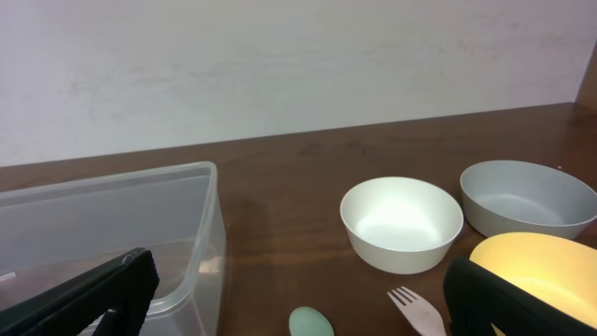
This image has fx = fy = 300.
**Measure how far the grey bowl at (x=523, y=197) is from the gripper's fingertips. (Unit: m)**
0.384m

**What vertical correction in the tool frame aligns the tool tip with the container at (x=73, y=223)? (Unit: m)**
down: 0.121m

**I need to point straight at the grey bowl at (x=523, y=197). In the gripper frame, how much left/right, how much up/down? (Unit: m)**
right: 0.274m, then down: 0.113m

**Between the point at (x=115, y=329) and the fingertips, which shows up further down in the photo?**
the point at (x=115, y=329)

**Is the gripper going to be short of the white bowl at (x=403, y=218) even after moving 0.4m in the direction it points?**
no

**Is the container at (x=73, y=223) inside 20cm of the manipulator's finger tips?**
no

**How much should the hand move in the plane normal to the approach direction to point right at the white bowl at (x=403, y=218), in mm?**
right: 126mm, then down: 133mm

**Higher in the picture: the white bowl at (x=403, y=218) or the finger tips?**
the white bowl at (x=403, y=218)

